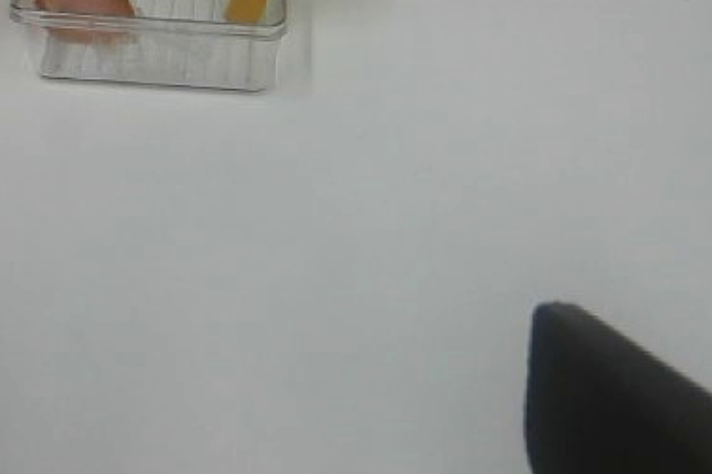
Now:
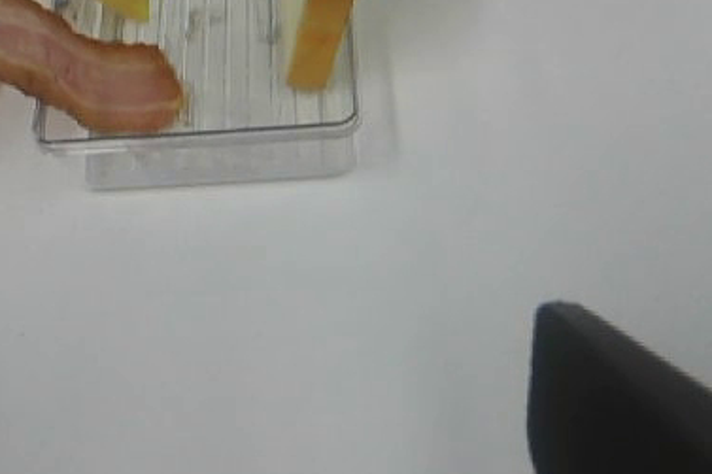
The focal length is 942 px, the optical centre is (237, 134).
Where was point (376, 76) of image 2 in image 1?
[300, 25]
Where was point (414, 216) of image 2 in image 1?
[318, 126]
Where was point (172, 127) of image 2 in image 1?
[122, 38]
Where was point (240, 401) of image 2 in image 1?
[154, 243]
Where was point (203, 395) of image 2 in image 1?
[122, 236]
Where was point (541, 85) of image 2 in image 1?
[432, 48]
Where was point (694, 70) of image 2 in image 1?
[552, 52]
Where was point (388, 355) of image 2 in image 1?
[283, 222]
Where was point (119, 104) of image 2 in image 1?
[83, 1]
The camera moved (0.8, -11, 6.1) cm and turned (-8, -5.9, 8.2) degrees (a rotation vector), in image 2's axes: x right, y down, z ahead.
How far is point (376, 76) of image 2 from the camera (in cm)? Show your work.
In image 1: (300, 25)
Lens distortion: small
Corrected for the turn = (300, 25) rotated by (8, 5.9, -8.2) degrees = (375, -129)
Shift in y = -129 - 76 = -205 px
Pixels from centre = -129 - 134 = -263 px
Depth = (focal length * move down - pixels from centre * move ahead) / shift = (942 * (-11) - (-263) * 6.1) / (-205) = (-10362 - (-1604.3)) / (-205) = -8757.7 / (-205) = 42.7 cm
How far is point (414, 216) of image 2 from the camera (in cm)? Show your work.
In image 1: (318, 126)
Lens distortion: small
Corrected for the turn = (318, 126) rotated by (8, 5.9, -8.2) degrees = (407, -26)
Shift in y = -26 - 216 = -242 px
Pixels from centre = -26 - 134 = -160 px
Depth = (focal length * move down - pixels from centre * move ahead) / shift = (942 * (-11) - (-160) * 6.1) / (-242) = (-10362 - (-976)) / (-242) = -9386 / (-242) = 38.8 cm
